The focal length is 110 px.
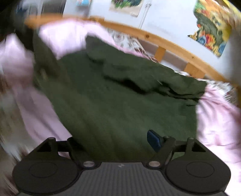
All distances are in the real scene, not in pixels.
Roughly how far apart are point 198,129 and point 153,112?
6.24 inches

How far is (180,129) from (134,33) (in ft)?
1.997

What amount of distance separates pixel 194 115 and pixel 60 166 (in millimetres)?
386

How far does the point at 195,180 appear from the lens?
35mm

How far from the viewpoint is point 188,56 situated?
0.486 metres

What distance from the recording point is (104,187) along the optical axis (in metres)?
0.038

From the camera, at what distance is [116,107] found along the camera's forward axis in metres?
0.262

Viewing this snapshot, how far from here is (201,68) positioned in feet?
1.551

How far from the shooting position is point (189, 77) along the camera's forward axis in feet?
1.204

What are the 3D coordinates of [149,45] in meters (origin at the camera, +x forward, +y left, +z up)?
(0.600, -0.174, 0.371)

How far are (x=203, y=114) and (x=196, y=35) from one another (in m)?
0.495

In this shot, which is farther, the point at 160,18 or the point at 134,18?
the point at 134,18

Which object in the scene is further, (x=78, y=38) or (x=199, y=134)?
(x=78, y=38)

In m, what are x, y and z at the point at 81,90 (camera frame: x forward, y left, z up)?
(0.280, 0.107, 0.038)

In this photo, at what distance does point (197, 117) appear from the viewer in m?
0.305

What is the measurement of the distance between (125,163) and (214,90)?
49.3 centimetres

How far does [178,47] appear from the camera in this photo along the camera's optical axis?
0.496 metres

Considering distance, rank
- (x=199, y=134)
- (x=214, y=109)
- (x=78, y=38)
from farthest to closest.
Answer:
(x=78, y=38)
(x=214, y=109)
(x=199, y=134)

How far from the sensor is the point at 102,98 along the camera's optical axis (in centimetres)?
27.3

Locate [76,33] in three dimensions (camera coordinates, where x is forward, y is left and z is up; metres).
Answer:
(0.422, 0.221, 0.345)

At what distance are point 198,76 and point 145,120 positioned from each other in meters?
0.498

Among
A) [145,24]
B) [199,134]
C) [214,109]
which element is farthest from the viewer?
[145,24]

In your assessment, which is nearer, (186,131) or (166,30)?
(186,131)
